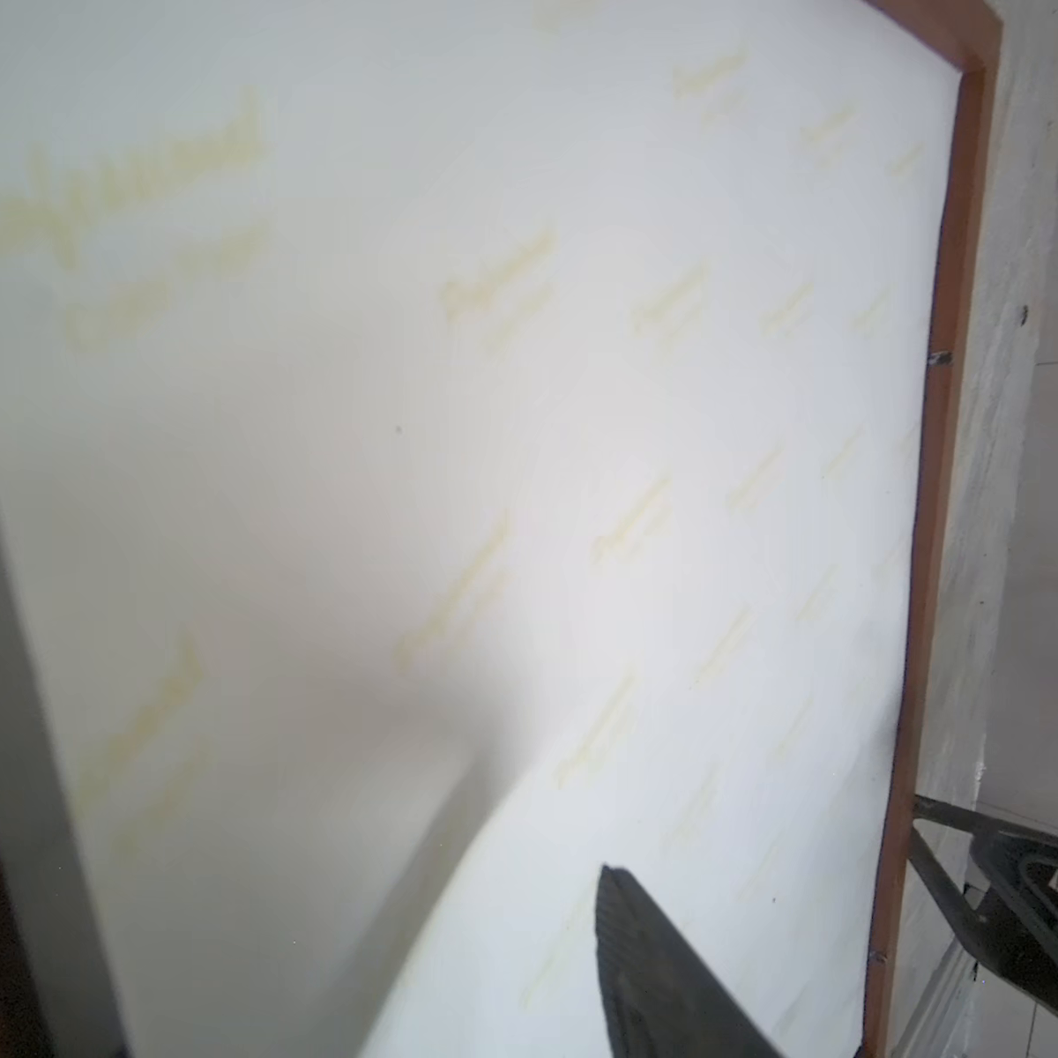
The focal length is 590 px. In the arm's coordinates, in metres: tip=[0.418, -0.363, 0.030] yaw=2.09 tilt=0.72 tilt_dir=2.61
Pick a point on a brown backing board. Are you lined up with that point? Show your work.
Brown backing board: pixel (960, 41)
Spot straight below the gripper: (413, 868)
Gap right in the image ≈ 0.198 m
Gap up in the image ≈ 0.186 m
Image right, in the arm's axes = (cos(yaw), sin(yaw)) = (cos(2.09), sin(2.09)) = (-0.496, 0.868)
Image up, in the arm's axes = (-sin(yaw), cos(yaw)) = (-0.868, -0.496)
Move = gap right * image right + gap up * image up = 0.198 * (-0.496, 0.868) + 0.186 * (-0.868, -0.496) = (-0.260, 0.080) m
New position = tip + move = (0.418, -0.363) + (-0.260, 0.080) = (0.158, -0.283) m
Length of the move = sqrt((-0.260)^2 + 0.080^2) = 0.272 m
Lined up (within 0.02 m)? 0.272 >= 0.02, so no
